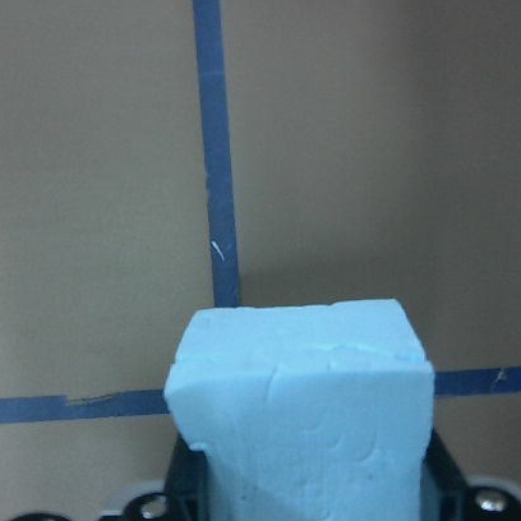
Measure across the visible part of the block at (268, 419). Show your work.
True size ≈ 5.6 cm
Opposite edges: (174, 419), (430, 419)
Size in the image = 430 - 174 = 256 px
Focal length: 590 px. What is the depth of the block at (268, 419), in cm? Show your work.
Distance from the camera = focal length · true size / size in the image = 590 · 5.6 / 256 = 12.9 cm
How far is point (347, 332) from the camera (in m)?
0.15
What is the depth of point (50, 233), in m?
0.22
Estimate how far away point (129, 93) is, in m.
0.22
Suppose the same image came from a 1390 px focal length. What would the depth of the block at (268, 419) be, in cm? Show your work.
Distance from the camera = focal length · true size / size in the image = 1390 · 5.6 / 256 = 30.4 cm
